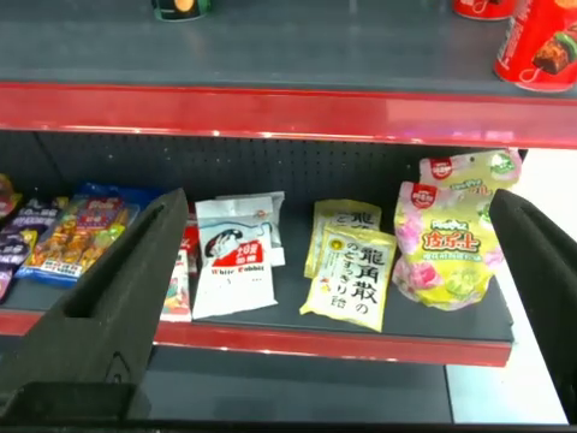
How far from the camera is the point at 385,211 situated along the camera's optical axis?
78.7 centimetres

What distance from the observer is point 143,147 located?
0.769 m

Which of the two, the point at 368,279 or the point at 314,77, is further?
the point at 368,279

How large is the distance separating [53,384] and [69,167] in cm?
88.0

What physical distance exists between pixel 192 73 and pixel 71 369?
0.311m

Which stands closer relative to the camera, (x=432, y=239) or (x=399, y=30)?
(x=399, y=30)

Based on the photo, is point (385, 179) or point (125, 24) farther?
point (385, 179)

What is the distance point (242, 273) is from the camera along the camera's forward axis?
670 millimetres

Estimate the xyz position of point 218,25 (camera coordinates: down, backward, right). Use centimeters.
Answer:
(-20.5, -43.0, -7.4)

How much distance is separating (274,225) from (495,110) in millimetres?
487

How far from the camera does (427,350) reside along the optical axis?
2.035 ft

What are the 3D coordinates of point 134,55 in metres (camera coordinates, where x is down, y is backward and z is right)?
(-0.149, -0.375, -0.142)

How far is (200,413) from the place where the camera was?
935mm

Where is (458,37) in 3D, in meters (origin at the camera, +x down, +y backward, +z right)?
(-0.175, -0.380, 0.167)

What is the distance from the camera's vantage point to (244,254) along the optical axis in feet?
2.250

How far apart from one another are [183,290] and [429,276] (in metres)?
0.397

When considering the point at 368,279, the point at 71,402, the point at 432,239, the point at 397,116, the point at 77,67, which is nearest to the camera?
the point at 71,402

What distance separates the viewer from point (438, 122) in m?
0.312

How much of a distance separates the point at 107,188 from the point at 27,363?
32.50 inches

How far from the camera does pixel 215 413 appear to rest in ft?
3.055

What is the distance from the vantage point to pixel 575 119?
0.301m

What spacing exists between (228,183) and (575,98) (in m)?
0.620

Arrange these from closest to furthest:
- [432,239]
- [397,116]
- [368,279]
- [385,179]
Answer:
[397,116]
[432,239]
[368,279]
[385,179]
